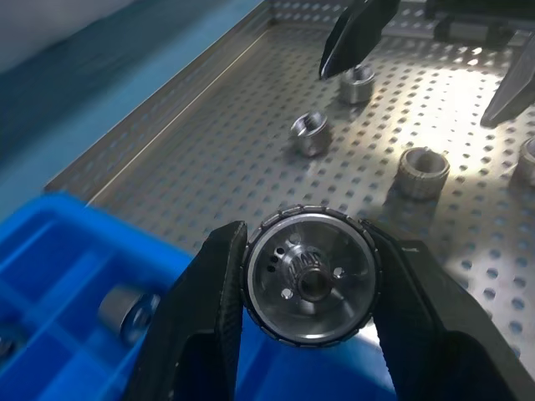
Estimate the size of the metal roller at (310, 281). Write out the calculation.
True size ≈ 3.7 cm
Edges: (307, 346), (315, 206)
Size in the image = √((315 − 307)² + (346 − 206)²) = 140 px
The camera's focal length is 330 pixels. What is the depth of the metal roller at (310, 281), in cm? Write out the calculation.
Depth = focal length × true size / size in the image = 330 × 3.7 / 140 = 8.7 cm
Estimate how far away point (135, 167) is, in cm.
32.2
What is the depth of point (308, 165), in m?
0.288
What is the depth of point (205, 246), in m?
0.085
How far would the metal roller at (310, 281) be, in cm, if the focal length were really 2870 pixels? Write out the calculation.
Depth = focal length × true size / size in the image = 2870 × 3.7 / 140 = 75.8 cm
